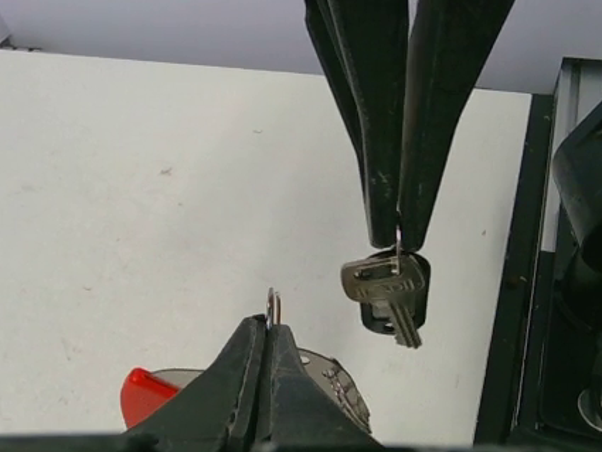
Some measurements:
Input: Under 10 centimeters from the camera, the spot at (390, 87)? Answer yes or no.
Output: No.
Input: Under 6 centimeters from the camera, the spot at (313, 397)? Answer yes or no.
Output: No.
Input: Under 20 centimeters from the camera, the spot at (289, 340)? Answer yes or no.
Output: Yes.
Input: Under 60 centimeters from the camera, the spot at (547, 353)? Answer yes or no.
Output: Yes.
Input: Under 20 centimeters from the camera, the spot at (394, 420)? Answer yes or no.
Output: No.
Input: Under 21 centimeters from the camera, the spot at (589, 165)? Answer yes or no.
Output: No.
